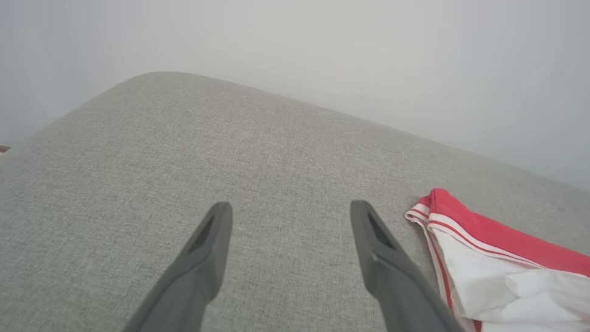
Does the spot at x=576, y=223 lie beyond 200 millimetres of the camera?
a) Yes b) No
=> a)
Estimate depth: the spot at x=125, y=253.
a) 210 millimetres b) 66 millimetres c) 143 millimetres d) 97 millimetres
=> a)
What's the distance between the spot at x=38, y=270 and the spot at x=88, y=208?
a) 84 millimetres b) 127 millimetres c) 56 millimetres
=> c)
